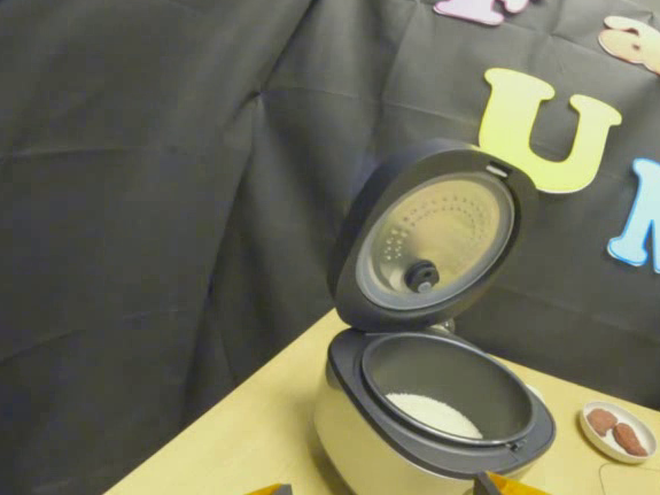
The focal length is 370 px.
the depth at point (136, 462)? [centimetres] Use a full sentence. Along the camera's viewing axis, point (136, 462) is 76.5 centimetres out.
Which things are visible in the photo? The photo shows a rice cooker containing white grains, a small white dish with reddish-brown pieces, a light-coloured table, a dark cloth backdrop with colourful letters, and parts of an orange gripper.
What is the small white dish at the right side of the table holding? Two reddish-brown pieces.
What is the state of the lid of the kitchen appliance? It is open.
